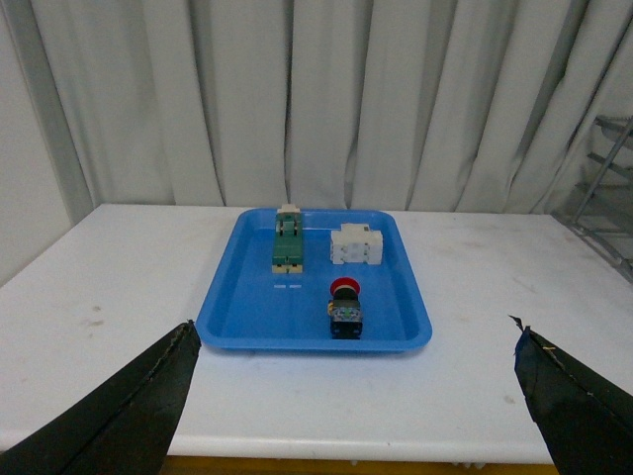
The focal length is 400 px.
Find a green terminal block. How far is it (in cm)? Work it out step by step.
Location: (289, 230)
Opposite edges: (275, 238), (302, 238)
Apparent size = 302 − 275 = 27 px
Physical size ≈ 4.0 cm
Depth = focal length × physical size ÷ apparent size = 400 × 4.0 ÷ 27 = 59.3 cm
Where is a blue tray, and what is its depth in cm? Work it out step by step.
Location: (255, 309)
Opposite edges: (212, 279), (414, 281)
Apparent size = √((414 − 212)² + (281 − 279)²) = 202 px
Physical size ≈ 25.8 cm
Depth = focal length × physical size ÷ apparent size = 400 × 25.8 ÷ 202 = 51.1 cm
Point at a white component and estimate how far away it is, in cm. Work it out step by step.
Location: (354, 242)
Opposite edges: (330, 243), (382, 243)
Apparent size = 382 − 330 = 52 px
Physical size ≈ 7.5 cm
Depth = focal length × physical size ÷ apparent size = 400 × 7.5 ÷ 52 = 57.7 cm
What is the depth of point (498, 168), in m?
0.685
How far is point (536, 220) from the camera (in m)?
0.743
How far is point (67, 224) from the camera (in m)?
0.678
